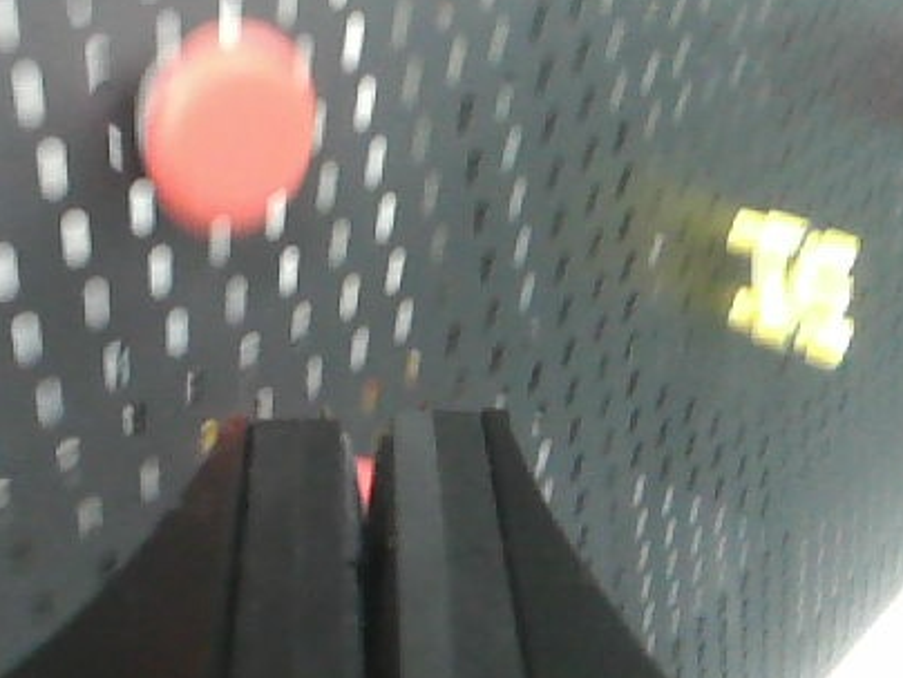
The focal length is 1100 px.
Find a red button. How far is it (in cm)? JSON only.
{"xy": [226, 124], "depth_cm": 21.6}
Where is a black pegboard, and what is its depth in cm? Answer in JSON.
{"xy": [575, 61], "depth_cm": 32.3}
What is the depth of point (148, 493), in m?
0.256
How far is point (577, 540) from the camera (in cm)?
38.5
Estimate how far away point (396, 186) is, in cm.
28.5
